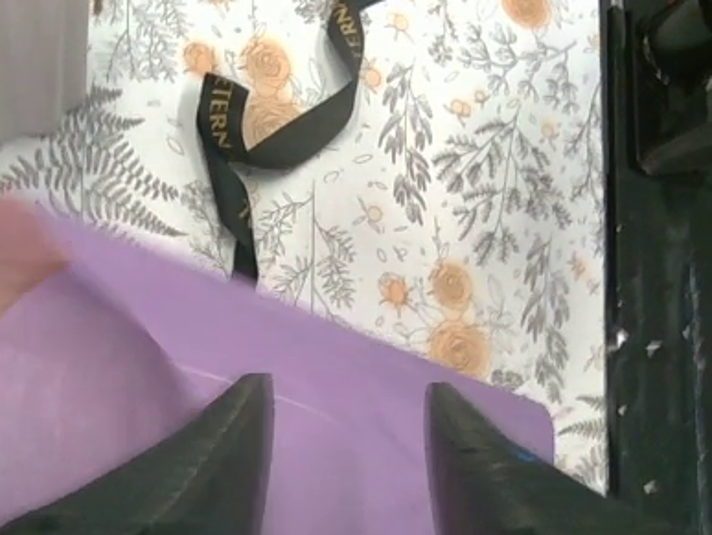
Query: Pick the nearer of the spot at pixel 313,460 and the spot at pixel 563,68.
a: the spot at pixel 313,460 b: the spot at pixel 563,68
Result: a
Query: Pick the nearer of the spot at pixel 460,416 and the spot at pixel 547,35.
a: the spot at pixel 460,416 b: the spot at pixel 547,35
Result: a
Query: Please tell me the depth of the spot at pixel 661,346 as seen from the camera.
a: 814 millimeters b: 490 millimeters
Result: b
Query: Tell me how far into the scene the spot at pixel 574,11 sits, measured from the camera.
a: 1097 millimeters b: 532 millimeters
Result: b
